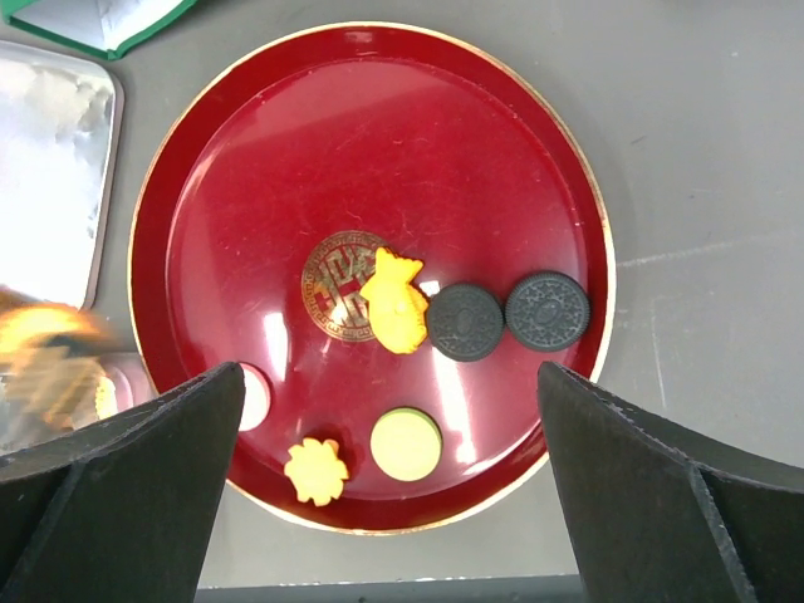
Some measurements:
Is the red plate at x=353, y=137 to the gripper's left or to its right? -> That's left.
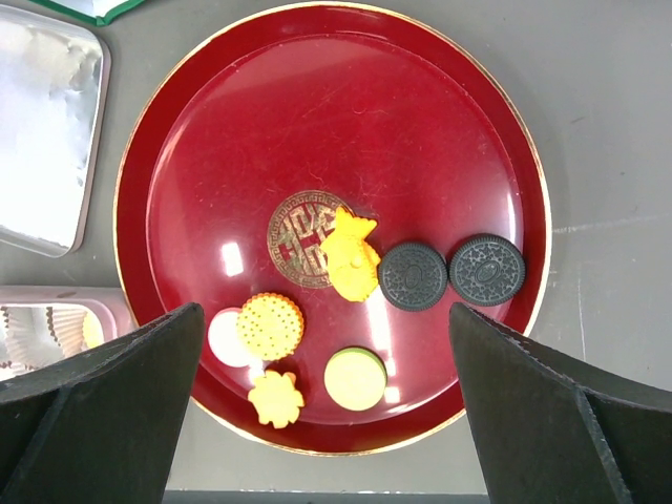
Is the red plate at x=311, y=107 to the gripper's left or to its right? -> That's left.
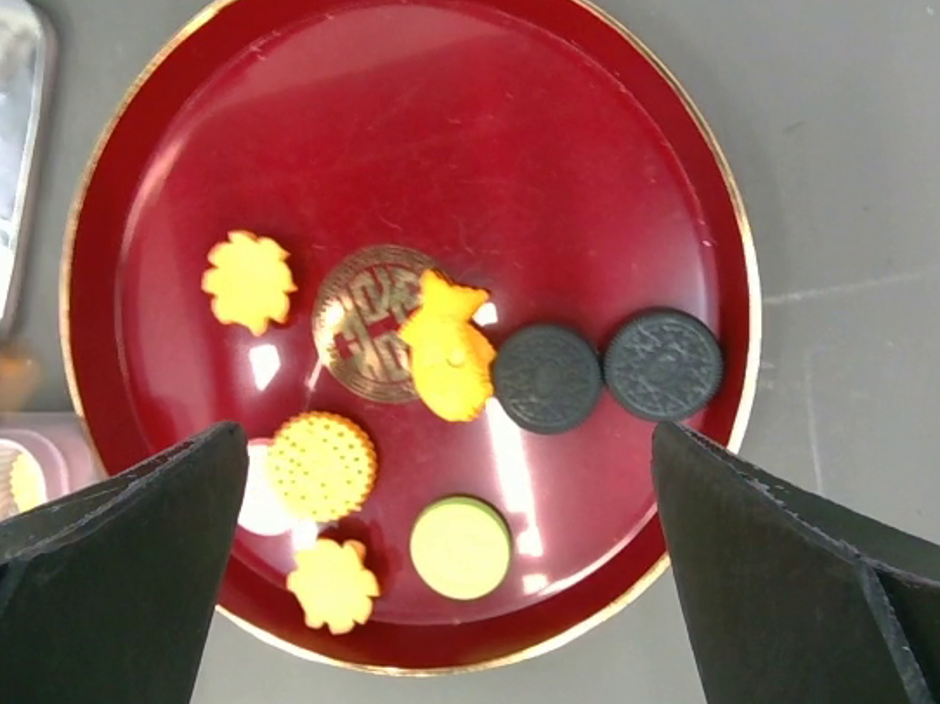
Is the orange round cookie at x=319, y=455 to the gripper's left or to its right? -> That's left.
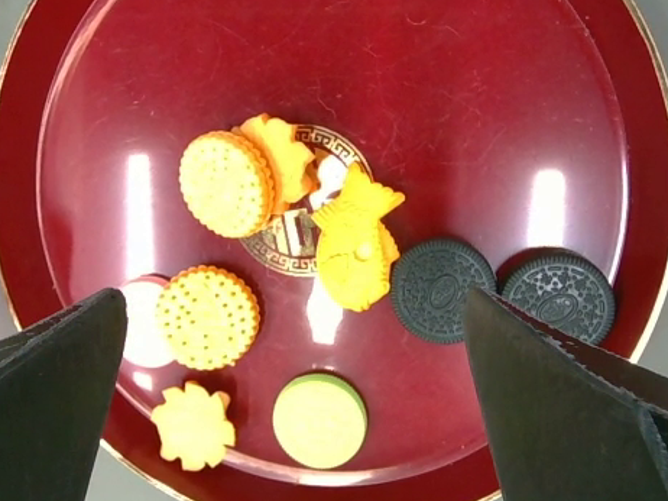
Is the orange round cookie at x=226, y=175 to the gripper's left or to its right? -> That's left.
